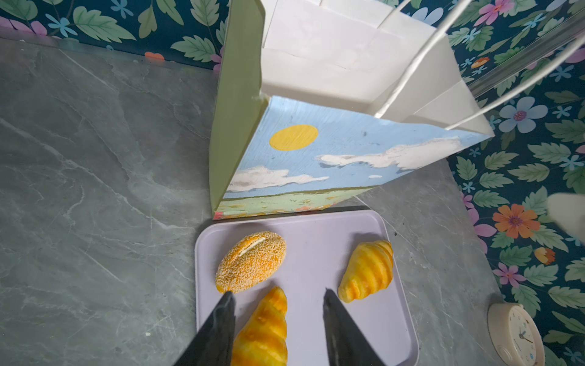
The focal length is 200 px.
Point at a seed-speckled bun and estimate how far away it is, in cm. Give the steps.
Pixel: (254, 258)
Edges: (233, 247), (265, 279)
Size in the image = sqrt((265 - 233)**2 + (279 - 247)**2) = 45 px
True size ~ 6.0 cm
Distance from the camera = focal length * true size / size in the image = 200 * 6.0 / 45 = 26.7 cm
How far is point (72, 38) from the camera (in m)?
0.340
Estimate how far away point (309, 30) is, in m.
0.172
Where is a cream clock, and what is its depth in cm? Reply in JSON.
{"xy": [515, 334], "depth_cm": 46.2}
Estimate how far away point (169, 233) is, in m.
0.296
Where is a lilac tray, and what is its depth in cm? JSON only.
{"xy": [321, 237], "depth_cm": 38.6}
